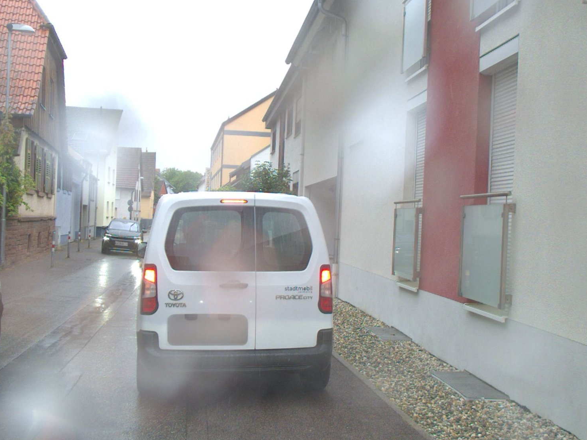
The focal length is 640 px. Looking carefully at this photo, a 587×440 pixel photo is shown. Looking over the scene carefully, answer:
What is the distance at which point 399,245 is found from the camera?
9.54m

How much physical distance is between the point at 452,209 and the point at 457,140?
775 mm

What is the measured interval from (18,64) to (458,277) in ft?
55.7

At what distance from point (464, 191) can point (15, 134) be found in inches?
547

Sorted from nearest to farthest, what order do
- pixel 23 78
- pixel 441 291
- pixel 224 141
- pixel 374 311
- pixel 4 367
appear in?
pixel 4 367
pixel 441 291
pixel 374 311
pixel 23 78
pixel 224 141

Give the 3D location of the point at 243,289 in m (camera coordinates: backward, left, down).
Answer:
(-5.43, 0.42, 0.56)

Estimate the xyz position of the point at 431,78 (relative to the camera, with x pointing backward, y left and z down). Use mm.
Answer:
(-8626, -1841, -1802)

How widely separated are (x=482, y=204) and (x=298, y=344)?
271 cm

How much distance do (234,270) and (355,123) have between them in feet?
27.5

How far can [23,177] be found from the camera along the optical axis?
17907 mm

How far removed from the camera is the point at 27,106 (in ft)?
61.1

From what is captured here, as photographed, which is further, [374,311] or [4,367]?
[374,311]

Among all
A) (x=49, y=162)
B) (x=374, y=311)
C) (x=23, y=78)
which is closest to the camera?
(x=374, y=311)

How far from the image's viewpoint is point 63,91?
2588 cm

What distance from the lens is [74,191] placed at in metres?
39.6

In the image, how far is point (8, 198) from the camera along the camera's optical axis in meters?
17.7

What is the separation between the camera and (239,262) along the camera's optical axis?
5469mm

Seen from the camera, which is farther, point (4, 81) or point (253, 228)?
point (4, 81)

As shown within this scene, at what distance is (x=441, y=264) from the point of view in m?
7.93

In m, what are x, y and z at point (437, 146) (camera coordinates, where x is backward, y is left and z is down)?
(-8.27, -1.84, -0.90)

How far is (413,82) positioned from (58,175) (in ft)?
69.9

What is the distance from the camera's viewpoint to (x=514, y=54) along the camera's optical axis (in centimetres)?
628

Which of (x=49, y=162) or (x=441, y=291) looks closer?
(x=441, y=291)
